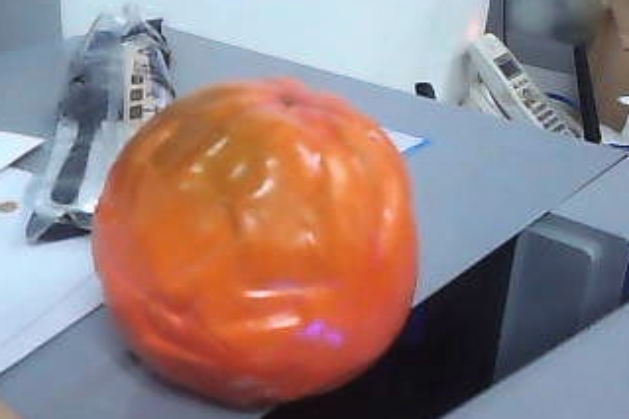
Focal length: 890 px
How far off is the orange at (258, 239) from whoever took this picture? About 183 mm
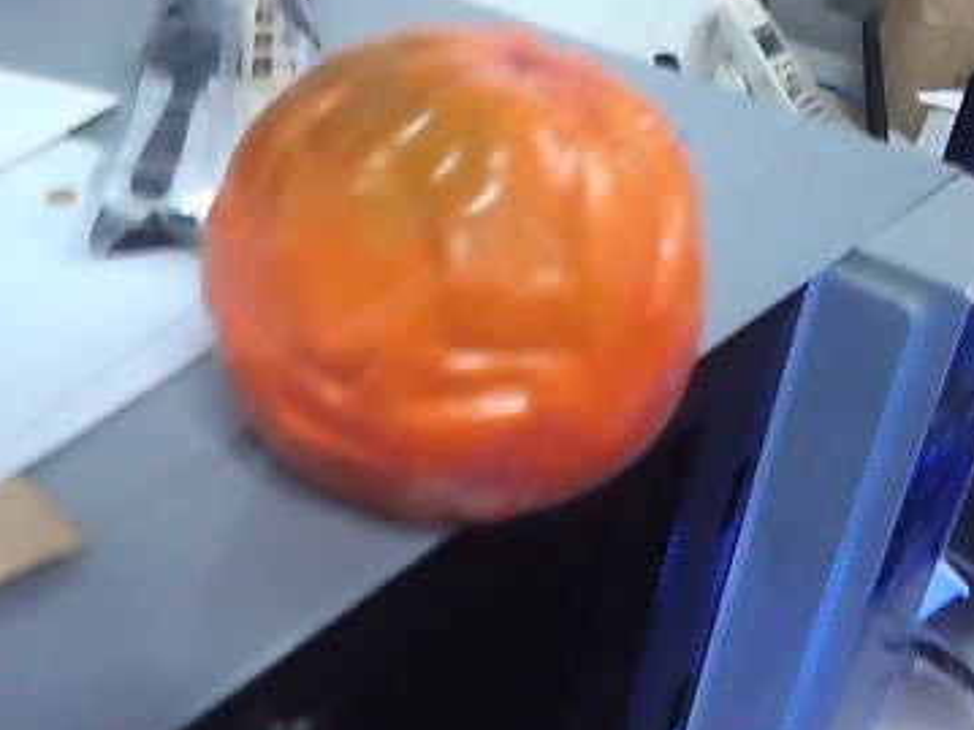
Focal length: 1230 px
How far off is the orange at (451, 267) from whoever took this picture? About 160 mm
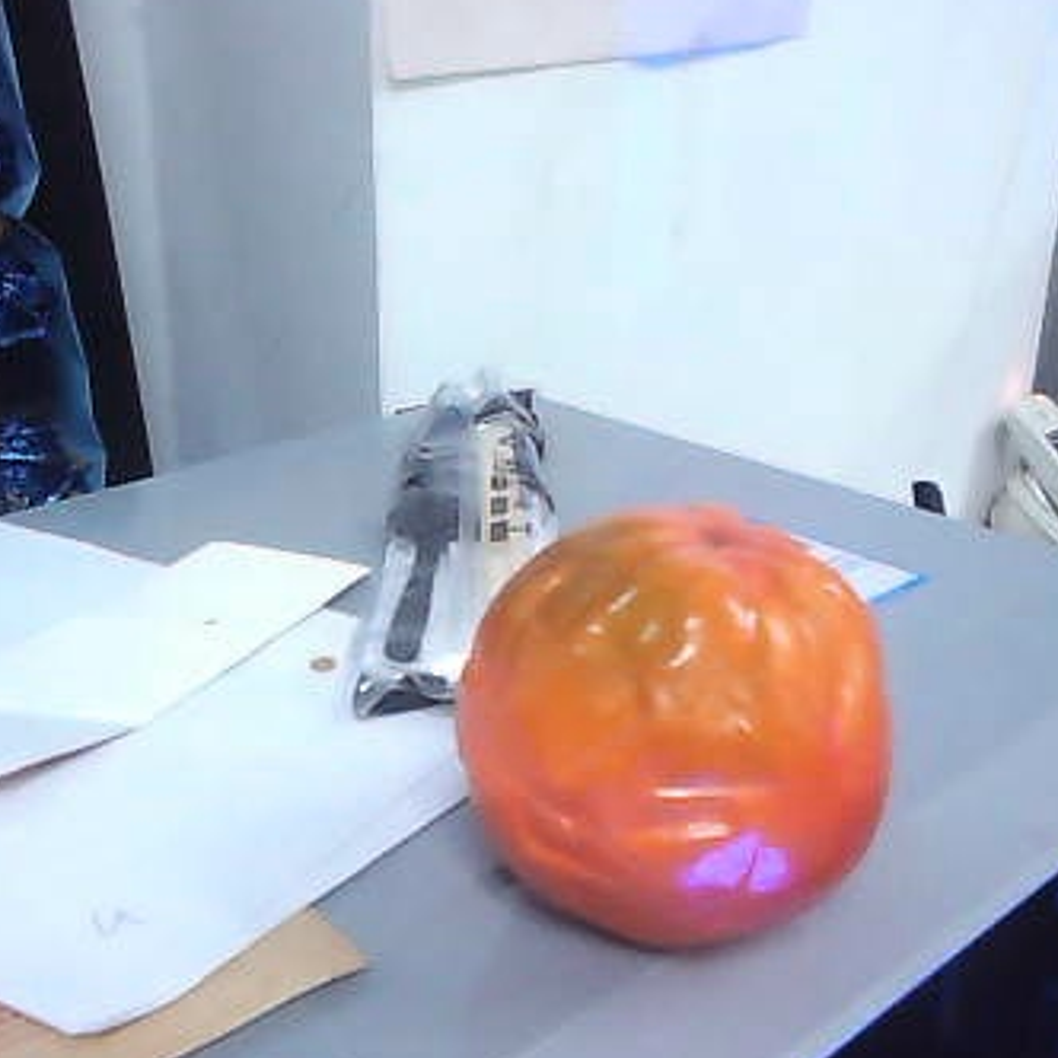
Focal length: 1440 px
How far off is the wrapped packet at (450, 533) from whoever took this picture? About 425 mm
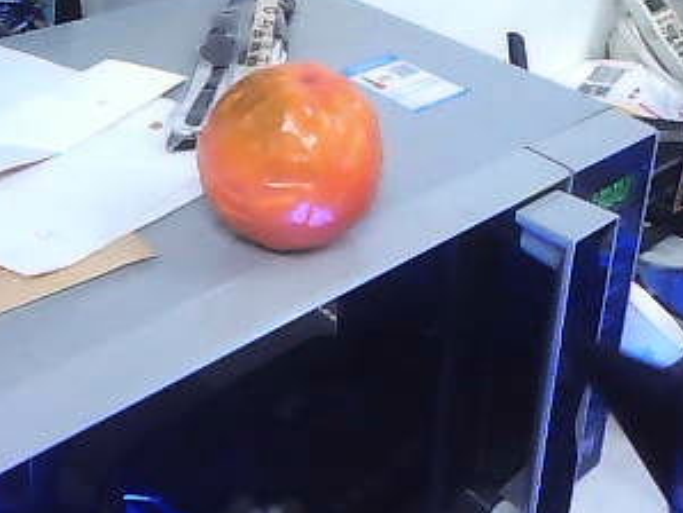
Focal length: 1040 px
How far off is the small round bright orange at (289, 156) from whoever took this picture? About 404 mm
